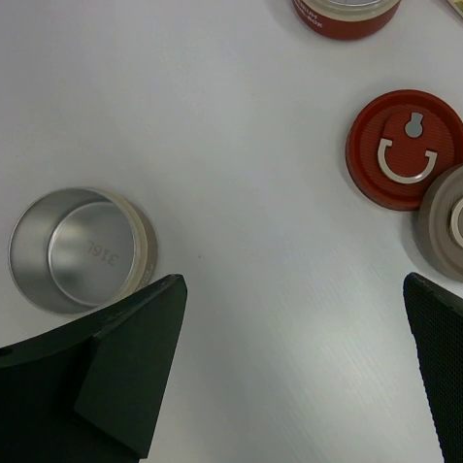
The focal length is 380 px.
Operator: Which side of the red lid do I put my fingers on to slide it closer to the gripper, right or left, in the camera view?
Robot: right
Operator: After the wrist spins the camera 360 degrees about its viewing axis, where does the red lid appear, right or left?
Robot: right
